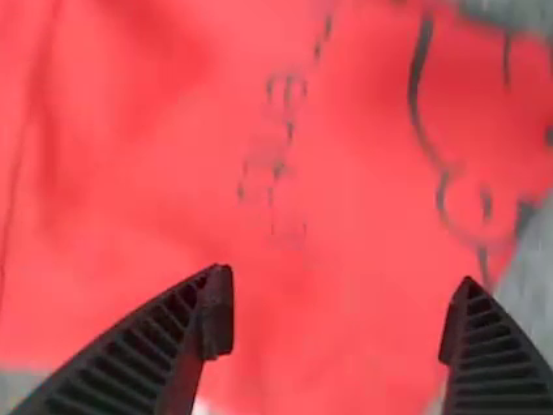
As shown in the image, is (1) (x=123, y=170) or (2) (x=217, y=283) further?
(1) (x=123, y=170)

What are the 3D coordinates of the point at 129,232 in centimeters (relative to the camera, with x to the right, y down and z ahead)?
(-4.9, 0.8, 19.5)

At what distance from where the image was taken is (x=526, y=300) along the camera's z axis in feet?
0.68

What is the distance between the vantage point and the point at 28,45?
0.572 feet

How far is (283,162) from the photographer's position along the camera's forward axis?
0.617 ft

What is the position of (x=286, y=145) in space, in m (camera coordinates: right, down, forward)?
(0.003, -0.020, 0.186)

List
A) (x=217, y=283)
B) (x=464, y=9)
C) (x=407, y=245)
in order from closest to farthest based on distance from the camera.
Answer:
(x=217, y=283) → (x=464, y=9) → (x=407, y=245)

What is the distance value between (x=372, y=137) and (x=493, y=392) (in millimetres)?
105

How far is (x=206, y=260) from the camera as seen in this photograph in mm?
198

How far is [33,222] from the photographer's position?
0.19 metres

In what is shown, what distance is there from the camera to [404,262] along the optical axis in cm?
19.7

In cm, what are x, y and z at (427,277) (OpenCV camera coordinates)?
(5.0, 2.3, 19.8)

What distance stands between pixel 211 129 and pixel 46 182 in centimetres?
5.6

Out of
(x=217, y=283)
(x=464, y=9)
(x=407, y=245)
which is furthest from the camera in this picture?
(x=407, y=245)

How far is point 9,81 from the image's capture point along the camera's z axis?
0.18m

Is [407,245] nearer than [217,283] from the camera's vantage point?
No

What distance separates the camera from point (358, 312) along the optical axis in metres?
0.20

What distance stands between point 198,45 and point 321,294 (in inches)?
3.60

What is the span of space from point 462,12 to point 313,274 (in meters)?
0.10

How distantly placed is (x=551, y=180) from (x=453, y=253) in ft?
0.13

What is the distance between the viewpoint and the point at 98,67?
179mm

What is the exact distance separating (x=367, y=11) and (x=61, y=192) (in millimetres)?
112
